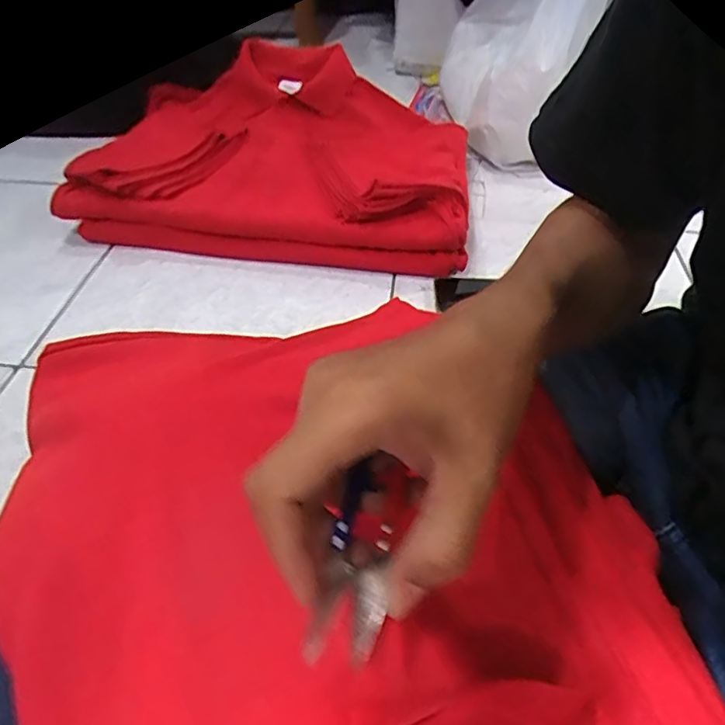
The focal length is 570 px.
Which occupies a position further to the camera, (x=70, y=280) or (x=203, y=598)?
(x=70, y=280)

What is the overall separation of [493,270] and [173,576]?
618 millimetres

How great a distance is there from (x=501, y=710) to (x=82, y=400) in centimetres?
29.6

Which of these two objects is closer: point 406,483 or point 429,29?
point 406,483

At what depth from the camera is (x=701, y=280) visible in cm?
38.7

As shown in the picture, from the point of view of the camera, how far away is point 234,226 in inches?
31.93

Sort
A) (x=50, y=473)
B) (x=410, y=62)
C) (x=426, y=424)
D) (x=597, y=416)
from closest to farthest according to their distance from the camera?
(x=426, y=424), (x=50, y=473), (x=597, y=416), (x=410, y=62)

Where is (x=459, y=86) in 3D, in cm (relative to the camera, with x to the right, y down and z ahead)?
(19.1, -54.1, 112.2)

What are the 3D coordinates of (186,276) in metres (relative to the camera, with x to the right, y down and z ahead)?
(-0.231, -0.113, 0.752)

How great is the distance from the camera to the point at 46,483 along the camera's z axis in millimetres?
341

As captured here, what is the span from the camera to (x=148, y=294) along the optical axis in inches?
28.83

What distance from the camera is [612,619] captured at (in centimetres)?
26.5

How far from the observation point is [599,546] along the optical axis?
0.288m

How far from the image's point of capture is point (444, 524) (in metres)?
0.201

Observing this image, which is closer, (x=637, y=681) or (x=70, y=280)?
(x=637, y=681)

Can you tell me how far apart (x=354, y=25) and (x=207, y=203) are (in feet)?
3.729

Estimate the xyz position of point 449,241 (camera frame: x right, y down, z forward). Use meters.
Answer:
(0.115, -0.160, 0.756)

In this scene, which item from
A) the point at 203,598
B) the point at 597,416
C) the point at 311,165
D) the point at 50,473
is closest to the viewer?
the point at 203,598

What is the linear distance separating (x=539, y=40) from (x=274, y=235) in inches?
21.03

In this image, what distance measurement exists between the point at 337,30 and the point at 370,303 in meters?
1.205

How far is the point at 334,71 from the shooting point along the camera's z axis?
904mm

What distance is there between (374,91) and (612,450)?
775 millimetres

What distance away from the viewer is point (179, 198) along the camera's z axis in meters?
0.806
